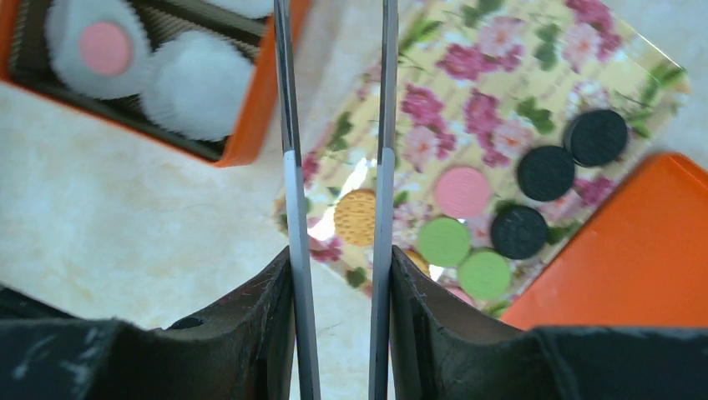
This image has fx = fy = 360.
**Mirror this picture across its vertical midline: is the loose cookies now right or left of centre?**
left

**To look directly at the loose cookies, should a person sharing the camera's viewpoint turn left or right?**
right

